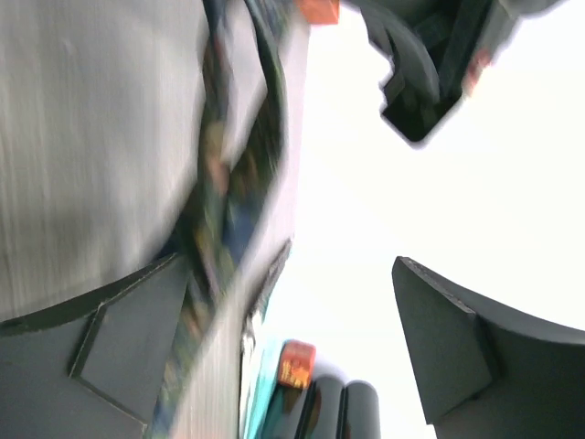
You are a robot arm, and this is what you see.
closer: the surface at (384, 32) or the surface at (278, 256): The surface at (384, 32).
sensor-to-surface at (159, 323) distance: 0.121 metres.
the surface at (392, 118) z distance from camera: 0.226 metres.
